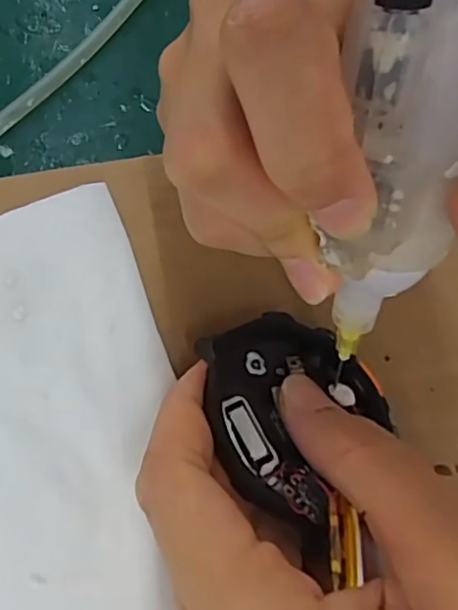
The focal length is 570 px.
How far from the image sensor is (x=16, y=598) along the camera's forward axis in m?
0.16

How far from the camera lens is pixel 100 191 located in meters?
0.18

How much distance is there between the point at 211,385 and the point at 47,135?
0.10 metres

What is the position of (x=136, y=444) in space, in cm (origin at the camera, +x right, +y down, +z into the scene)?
(-2.6, 3.6, 16.6)

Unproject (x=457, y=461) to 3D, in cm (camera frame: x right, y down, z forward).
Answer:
(6.1, 4.0, 19.3)

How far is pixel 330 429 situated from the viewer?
15.1cm

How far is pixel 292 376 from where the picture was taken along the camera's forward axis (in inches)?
6.71

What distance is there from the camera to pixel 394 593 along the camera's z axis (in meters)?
0.13

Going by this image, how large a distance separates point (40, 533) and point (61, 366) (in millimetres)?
41

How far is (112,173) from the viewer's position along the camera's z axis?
0.19m

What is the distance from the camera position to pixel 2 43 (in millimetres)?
194

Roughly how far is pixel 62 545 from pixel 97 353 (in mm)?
47

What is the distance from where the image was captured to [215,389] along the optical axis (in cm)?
16.3

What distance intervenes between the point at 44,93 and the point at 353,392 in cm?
13.7

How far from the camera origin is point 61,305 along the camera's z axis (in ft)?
0.56

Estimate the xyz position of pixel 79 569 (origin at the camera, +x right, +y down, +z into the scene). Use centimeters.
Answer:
(-3.9, 6.4, 16.0)

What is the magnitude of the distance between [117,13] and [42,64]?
0.04 meters

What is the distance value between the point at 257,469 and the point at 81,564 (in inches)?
2.02
